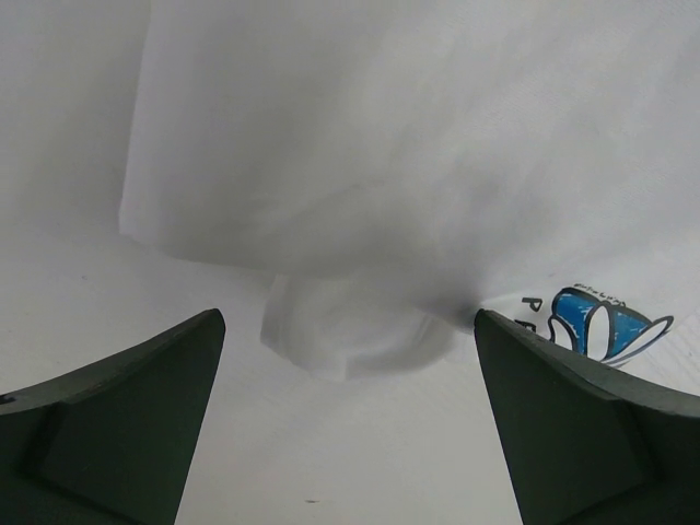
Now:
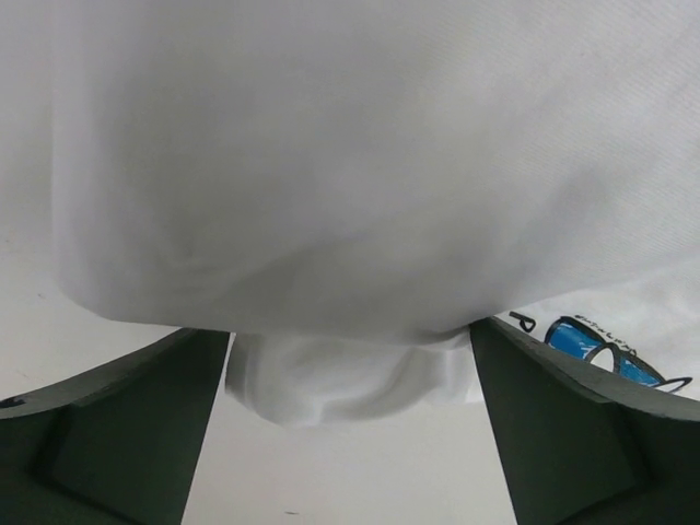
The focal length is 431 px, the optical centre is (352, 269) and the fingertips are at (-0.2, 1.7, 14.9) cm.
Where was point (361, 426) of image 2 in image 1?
[382, 384]
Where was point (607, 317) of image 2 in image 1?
[600, 279]
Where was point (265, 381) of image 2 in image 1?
[298, 326]
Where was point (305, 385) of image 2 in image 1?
[333, 335]
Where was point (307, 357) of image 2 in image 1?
[337, 306]
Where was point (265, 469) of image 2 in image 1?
[289, 450]
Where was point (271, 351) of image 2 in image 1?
[306, 298]
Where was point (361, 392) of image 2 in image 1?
[382, 348]
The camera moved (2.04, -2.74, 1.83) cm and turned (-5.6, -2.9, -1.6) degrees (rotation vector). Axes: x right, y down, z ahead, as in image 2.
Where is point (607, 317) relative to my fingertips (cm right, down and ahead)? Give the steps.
Same point in image 1: (600, 279)
Lens distortion: small
Corrected for the turn = (600, 279) rotated by (5.6, 2.9, 1.6) degrees = (631, 244)
Shift in y = 244 - 317 = -73 px
Pixels from centre = 244 - 269 = -25 px
Depth = (focal length * move down - pixels from centre * move ahead) / shift = (431 * (-2.74) - (-25) * 1.83) / (-73) = (-1180.94 - (-45.75)) / (-73) = -1135.19 / (-73) = 15.6 cm
Right of the camera = (x - centre x) * depth / focal length = (607 - 352) * 15.6 / 431 = 9.2 cm
Down from the camera = (y - centre y) * depth / focal length = (317 - 269) * 15.6 / 431 = 1.7 cm
From the fingertips = (right, down, depth) - fingertips = (9.2, 1.7, 15.6) - (-0.2, 1.7, 14.9) = (9.4, 0.0, 0.7) cm
Between the fingers? no
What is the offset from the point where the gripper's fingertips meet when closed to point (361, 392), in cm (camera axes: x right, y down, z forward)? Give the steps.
Same point in image 1: (382, 348)
Lens distortion: small
Corrected for the turn = (382, 348) rotated by (5.6, 2.9, 1.6) degrees = (402, 306)
Shift in y = 306 - 392 = -86 px
Pixels from centre = 306 - 269 = 37 px
Depth = (focal length * move down - pixels from centre * move ahead) / shift = (431 * (-2.74) - 37 * 1.83) / (-86) = (-1180.94 - 67.71) / (-86) = -1248.65 / (-86) = 14.5 cm
Right of the camera = (x - centre x) * depth / focal length = (361 - 352) * 14.5 / 431 = 0.3 cm
Down from the camera = (y - centre y) * depth / focal length = (392 - 269) * 14.5 / 431 = 4.1 cm
From the fingertips = (right, down, depth) - fingertips = (0.3, 4.1, 14.5) - (-0.2, 1.7, 14.9) = (0.5, 2.4, -0.4) cm
Between the fingers? maybe
